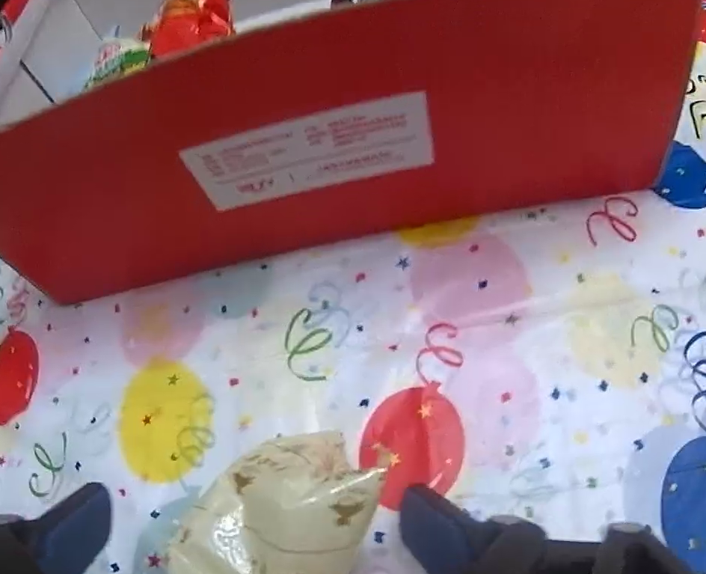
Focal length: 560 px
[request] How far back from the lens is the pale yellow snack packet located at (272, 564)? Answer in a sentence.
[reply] Looking through the camera, the pale yellow snack packet located at (272, 564) is about 0.115 meters away.
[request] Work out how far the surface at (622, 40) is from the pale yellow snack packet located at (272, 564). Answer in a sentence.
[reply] Between the surface at (622, 40) and the pale yellow snack packet located at (272, 564), the distance is 0.177 meters.
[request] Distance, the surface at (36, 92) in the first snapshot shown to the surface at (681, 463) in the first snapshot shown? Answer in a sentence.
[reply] The surface at (681, 463) in the first snapshot shown lies at a distance from the surface at (36, 92) in the first snapshot shown of about 0.326 meters.
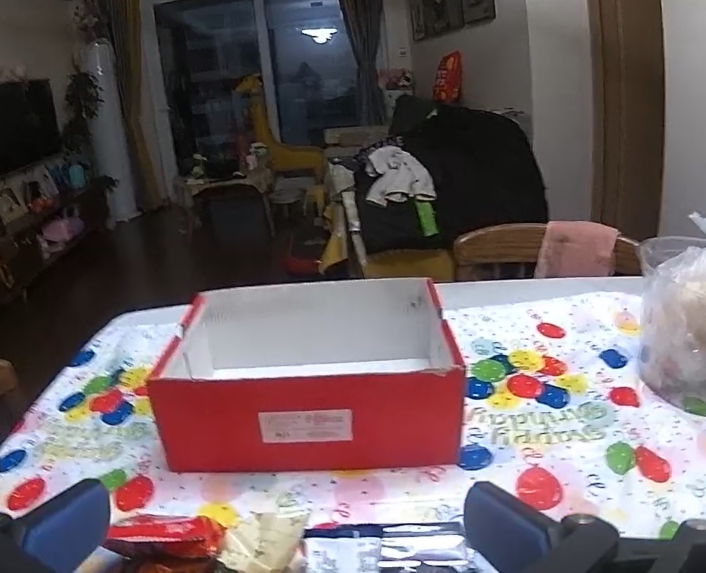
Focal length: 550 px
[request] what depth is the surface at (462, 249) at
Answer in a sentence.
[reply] The distance between the lens and the surface at (462, 249) is 1.102 meters.
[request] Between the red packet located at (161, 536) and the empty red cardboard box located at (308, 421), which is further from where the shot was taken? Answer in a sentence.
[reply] Looking at the empty red cardboard box located at (308, 421) and the red packet located at (161, 536), the one further back is the empty red cardboard box.
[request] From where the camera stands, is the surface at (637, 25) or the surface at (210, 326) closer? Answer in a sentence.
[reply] Comparing how far the surface at (637, 25) and the surface at (210, 326) are from the camera, the nearer is the surface at (210, 326).
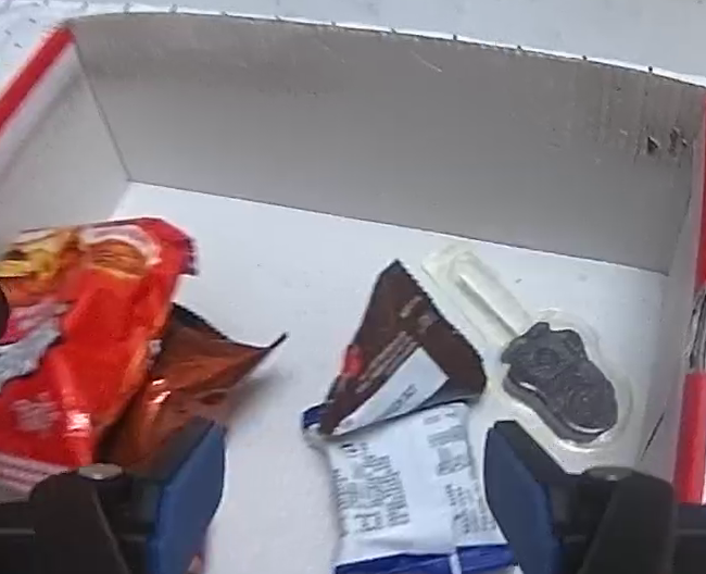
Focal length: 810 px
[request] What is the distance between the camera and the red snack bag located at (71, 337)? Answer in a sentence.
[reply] In camera coordinates, the red snack bag located at (71, 337) has a depth of 0.253 meters.
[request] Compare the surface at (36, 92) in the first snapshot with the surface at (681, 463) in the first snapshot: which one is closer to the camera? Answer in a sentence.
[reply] The nearer to the camera, of the surface at (36, 92) in the first snapshot and the surface at (681, 463) in the first snapshot, is the surface at (681, 463) in the first snapshot.
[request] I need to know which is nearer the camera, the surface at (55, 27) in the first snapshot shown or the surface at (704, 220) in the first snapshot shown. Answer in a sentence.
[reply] Of the surface at (55, 27) in the first snapshot shown and the surface at (704, 220) in the first snapshot shown, nearest the camera position is the surface at (704, 220) in the first snapshot shown.
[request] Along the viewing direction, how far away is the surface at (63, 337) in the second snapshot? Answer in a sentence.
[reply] The z-distance from the camera to the surface at (63, 337) in the second snapshot is 2.523 meters.
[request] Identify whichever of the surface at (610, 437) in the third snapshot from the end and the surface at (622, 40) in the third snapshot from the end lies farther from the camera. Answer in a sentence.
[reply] Between the surface at (622, 40) in the third snapshot from the end and the surface at (610, 437) in the third snapshot from the end, the one that lies farther from the camera is the surface at (610, 437) in the third snapshot from the end.
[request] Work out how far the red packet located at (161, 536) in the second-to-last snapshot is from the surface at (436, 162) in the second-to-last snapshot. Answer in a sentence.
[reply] distance from the red packet located at (161, 536) in the second-to-last snapshot to the surface at (436, 162) in the second-to-last snapshot is roughly 2.070 meters
